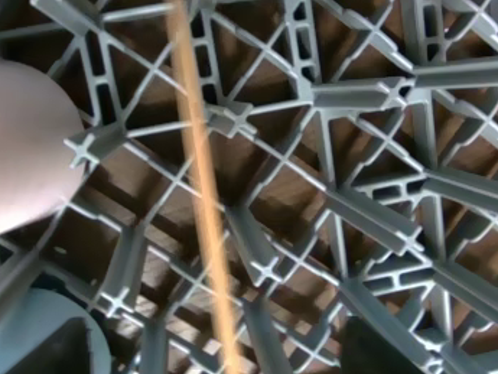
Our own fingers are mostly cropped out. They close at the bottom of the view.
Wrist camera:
distance from fingertips to the stick at (x=176, y=35): 6 in
